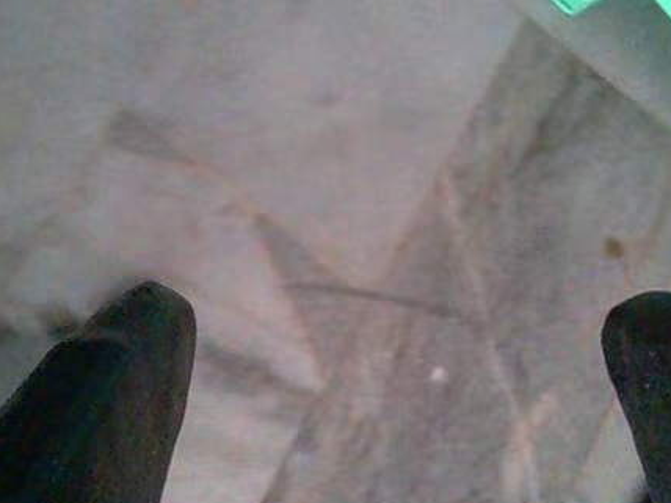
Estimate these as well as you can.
Query: which is deeper the spot at column 63, row 209 or the spot at column 97, row 439
Result: the spot at column 63, row 209
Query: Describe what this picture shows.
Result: Two dark gripper fingers reach in from the lower corners over a blurry grey surface with an angular pattern, and a bit of something bright green shows at the top right.
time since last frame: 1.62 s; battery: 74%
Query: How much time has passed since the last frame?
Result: 1.62 s
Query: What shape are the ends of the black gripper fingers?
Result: The ends of the fingers are rounded.
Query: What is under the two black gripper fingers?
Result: a greyish patterned surface
Query: what depth is the floor at column 364, row 215 at
Result: about 0.667 metres
